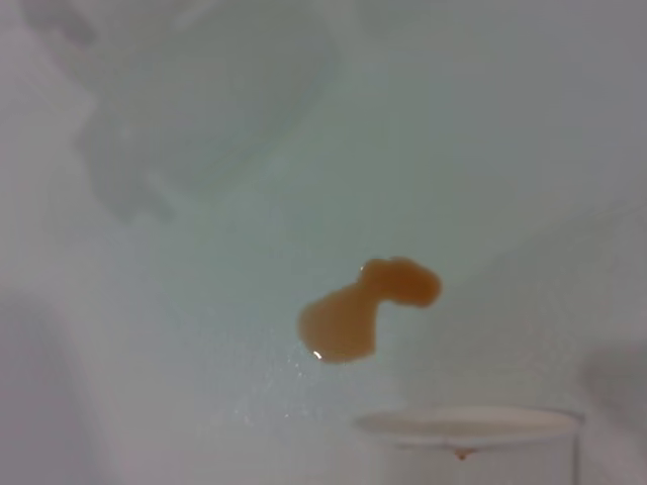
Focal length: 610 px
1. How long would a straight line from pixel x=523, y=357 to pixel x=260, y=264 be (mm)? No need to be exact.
Approx. 118 millimeters.
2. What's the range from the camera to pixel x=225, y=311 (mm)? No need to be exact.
Approx. 268 millimeters.
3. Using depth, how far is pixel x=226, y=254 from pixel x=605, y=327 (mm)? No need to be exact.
Approx. 163 millimeters.
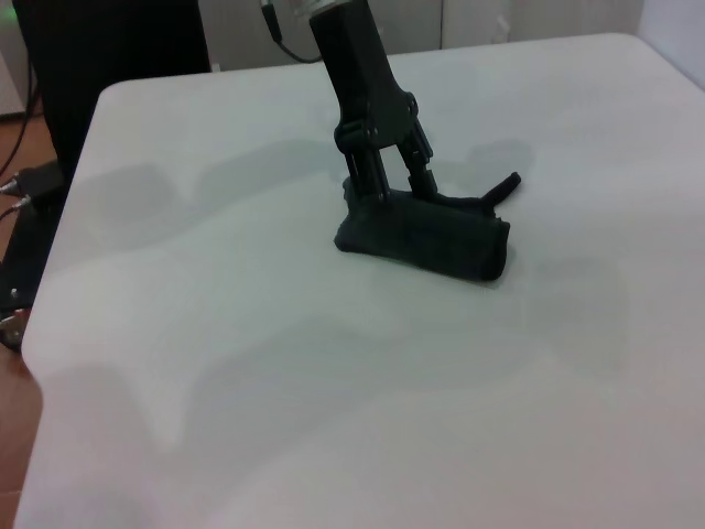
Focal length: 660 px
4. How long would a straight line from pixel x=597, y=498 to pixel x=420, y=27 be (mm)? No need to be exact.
Approx. 1768 millimeters.
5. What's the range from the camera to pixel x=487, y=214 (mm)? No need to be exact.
Approx. 489 millimeters.
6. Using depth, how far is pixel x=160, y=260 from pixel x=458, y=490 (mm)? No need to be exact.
Approx. 266 millimeters.
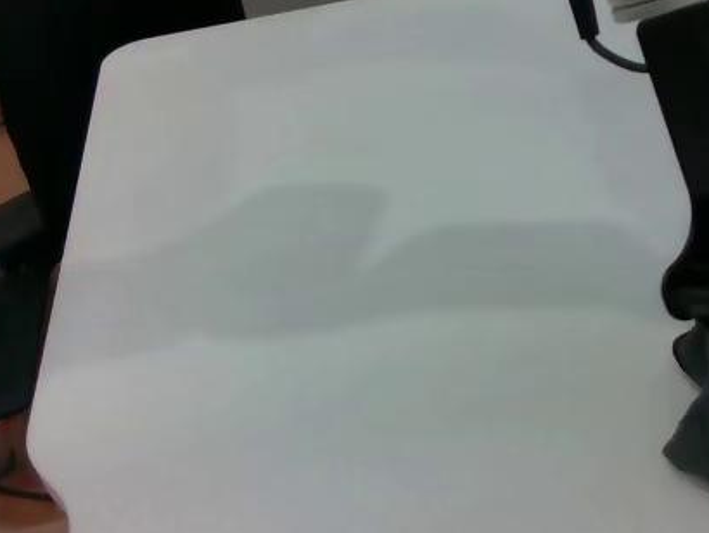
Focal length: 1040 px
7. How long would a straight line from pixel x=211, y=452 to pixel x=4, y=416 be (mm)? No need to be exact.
Approx. 1231 millimeters.
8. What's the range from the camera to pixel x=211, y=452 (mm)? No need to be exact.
Approx. 413 millimeters.
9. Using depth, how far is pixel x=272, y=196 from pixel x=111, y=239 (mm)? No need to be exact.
Approx. 83 millimeters.
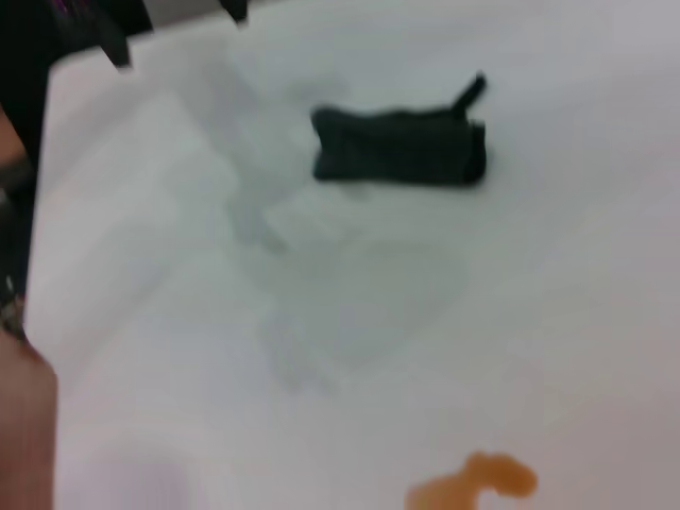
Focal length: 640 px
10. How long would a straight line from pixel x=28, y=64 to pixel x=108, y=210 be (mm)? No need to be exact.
Approx. 1171 millimeters.
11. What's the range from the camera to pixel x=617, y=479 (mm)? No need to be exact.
Approx. 293 millimeters.
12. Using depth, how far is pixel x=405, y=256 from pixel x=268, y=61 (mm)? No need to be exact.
Approx. 286 millimeters.
